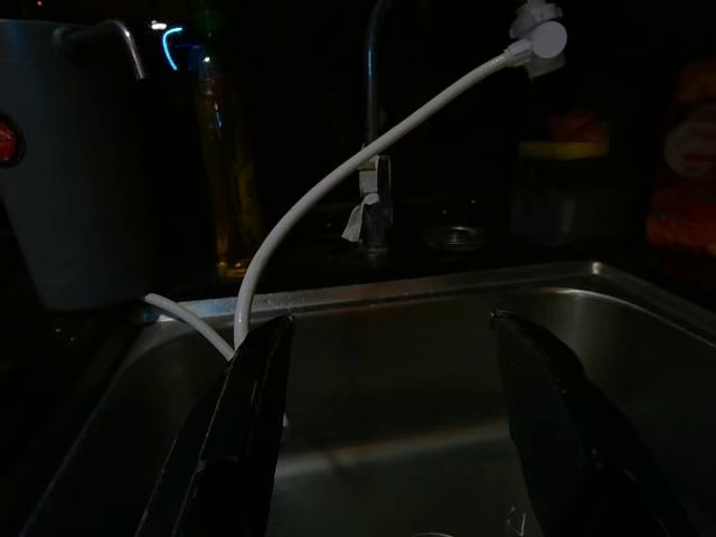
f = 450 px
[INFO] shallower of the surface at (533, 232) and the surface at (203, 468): the surface at (203, 468)
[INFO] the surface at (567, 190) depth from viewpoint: 0.514 m
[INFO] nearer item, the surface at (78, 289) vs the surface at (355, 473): the surface at (78, 289)
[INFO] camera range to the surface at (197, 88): 0.425 m
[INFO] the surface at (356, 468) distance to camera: 0.500 m
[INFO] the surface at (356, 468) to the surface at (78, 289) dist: 0.335 m
